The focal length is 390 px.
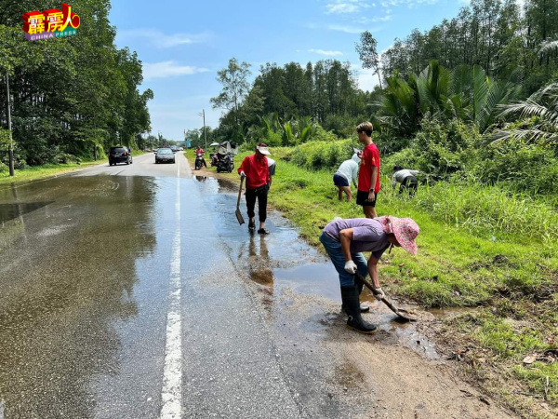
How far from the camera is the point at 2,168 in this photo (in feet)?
71.4

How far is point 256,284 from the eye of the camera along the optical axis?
4.91 metres

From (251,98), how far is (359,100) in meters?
25.4

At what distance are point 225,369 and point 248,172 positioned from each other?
191 inches

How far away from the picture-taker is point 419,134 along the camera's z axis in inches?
488

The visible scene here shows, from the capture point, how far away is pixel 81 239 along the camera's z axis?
707 cm

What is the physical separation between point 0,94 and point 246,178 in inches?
1029

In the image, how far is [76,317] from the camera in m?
3.90

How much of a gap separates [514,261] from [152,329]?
4.57 m

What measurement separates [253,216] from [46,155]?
26.0 meters

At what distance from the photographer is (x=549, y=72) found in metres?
31.7

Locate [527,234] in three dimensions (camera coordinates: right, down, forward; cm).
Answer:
(402, 40, 630)

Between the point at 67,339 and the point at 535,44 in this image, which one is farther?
the point at 535,44

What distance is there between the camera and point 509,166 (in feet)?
29.8

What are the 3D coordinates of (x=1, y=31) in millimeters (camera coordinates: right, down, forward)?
(-12744, -8176, 17891)

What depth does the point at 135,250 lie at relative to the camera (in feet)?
20.8

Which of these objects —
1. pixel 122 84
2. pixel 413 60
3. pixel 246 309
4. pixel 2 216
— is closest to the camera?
pixel 246 309

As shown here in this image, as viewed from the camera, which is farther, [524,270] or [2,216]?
[2,216]

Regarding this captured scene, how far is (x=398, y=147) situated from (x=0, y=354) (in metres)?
14.5

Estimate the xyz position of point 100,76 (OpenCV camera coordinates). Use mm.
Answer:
(-14667, -10914, 32094)

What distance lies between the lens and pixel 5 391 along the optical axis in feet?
8.91

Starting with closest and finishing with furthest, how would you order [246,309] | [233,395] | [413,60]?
[233,395] < [246,309] < [413,60]

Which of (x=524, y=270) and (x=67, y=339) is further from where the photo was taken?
(x=524, y=270)
